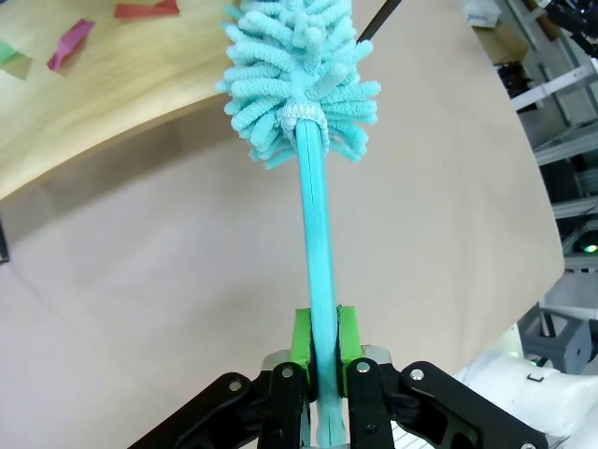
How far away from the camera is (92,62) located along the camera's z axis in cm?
18.8

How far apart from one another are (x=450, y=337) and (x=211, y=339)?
328mm

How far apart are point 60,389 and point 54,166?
0.290 metres

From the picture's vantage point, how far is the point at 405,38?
455 millimetres

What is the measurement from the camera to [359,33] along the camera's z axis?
43.8 cm

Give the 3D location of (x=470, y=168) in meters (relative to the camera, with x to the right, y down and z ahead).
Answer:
(0.252, -0.106, 0.470)

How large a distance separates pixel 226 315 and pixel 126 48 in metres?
0.284

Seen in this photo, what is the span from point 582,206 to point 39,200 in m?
1.926

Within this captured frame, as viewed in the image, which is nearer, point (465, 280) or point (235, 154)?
point (235, 154)

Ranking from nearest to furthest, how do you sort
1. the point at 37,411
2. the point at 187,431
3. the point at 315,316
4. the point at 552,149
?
the point at 187,431, the point at 315,316, the point at 37,411, the point at 552,149

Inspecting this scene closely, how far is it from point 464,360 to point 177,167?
475 millimetres

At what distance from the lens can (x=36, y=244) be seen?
306 mm

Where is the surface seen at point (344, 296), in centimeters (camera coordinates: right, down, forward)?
(4.6, 7.1, 40.3)

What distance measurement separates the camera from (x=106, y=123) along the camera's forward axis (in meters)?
0.189

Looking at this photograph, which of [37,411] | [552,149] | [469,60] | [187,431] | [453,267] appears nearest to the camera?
[187,431]

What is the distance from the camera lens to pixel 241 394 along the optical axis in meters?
0.099

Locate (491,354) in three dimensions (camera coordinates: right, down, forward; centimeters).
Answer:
(38.6, 24.3, 60.6)

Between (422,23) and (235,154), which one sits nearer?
(235,154)

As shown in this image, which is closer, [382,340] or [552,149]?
[382,340]

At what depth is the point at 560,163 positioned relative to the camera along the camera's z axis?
5.180 ft

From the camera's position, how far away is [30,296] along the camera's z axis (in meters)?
0.300

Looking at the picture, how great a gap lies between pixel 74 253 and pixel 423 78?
0.532 metres

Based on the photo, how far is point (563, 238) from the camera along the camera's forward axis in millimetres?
1534
